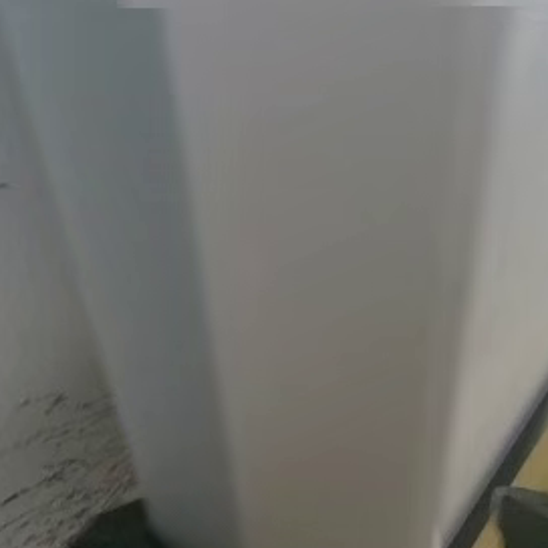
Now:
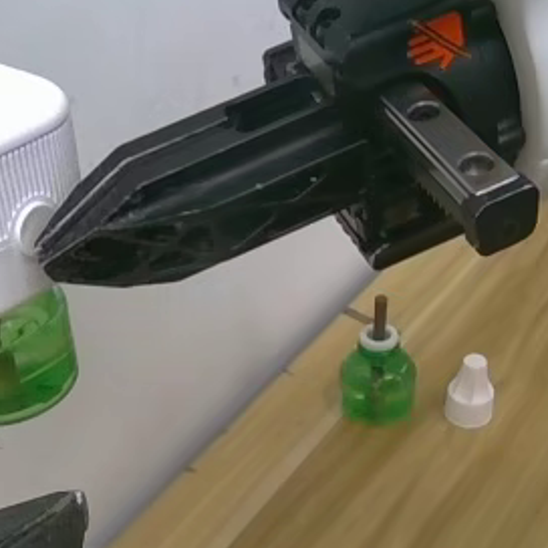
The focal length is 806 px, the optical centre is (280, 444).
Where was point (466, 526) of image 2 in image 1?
out of view
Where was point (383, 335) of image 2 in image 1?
out of view
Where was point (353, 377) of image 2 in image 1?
out of view
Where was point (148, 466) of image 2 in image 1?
out of view
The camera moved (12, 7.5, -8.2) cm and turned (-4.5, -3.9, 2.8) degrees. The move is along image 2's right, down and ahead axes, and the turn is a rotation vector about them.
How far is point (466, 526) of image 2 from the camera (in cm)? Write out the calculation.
Same point in image 1: out of view, so can't triangulate
Depth by eye: about 41.0 cm
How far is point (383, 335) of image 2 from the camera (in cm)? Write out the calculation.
Same point in image 1: out of view, so can't triangulate
Depth by eye: about 44.0 cm
